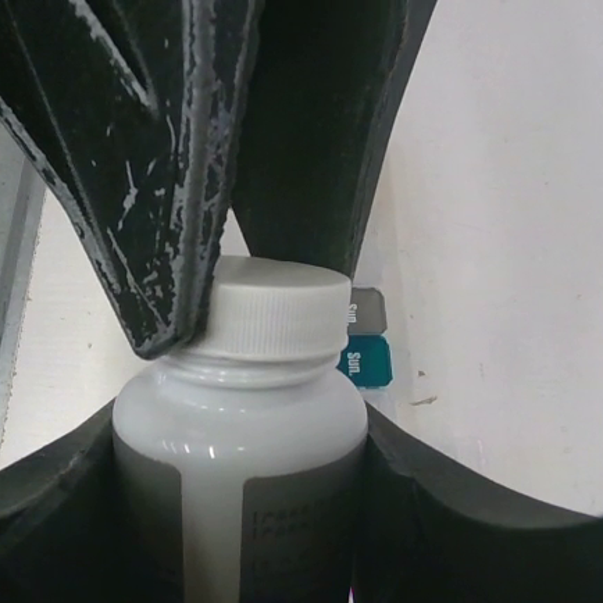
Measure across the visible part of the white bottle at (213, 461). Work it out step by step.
Real size: about 4.4 cm
Endpoints: (118, 461), (359, 461)
Size in pixels = 359 - 118 = 241 px
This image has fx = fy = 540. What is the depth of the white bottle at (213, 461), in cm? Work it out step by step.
Distance from the camera = focal length * real size / size in pixels = 540 * 4.4 / 241 = 9.9 cm
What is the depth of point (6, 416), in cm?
29.4
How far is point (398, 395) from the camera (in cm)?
30.6
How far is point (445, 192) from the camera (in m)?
0.353
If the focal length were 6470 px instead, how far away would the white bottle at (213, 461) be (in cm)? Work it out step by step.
Distance from the camera = focal length * real size / size in pixels = 6470 * 4.4 / 241 = 118.1 cm
